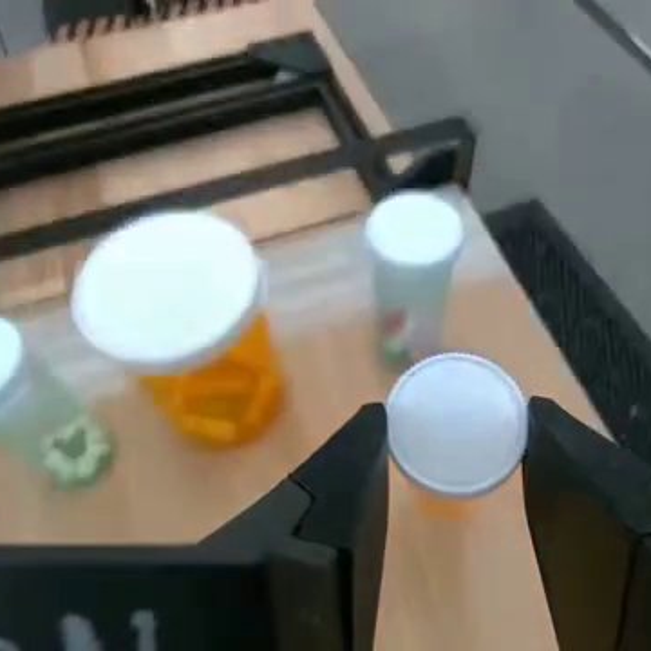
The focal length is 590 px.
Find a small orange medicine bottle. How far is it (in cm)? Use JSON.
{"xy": [451, 431], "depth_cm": 10.2}
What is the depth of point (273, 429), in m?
0.19
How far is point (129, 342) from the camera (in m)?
0.13
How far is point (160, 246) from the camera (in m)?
0.14
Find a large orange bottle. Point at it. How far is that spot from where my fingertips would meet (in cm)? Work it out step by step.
Where the fingertips would meet: pixel (449, 428), depth ≈ 10.9 cm
Large orange bottle: pixel (176, 344), depth ≈ 13.0 cm
Ahead = object depth - fingertip depth = 13.0 - 10.9 = 2.1 cm
Right of the fingertips ≈ -5.9 cm
Down from the fingertips ≈ -1.5 cm
Total distance = sqrt(ahead^2 + right^2 + down^2) = sqrt(2.1^2 + (-5.9)^2 + (-1.5)^2) = 6.4 cm
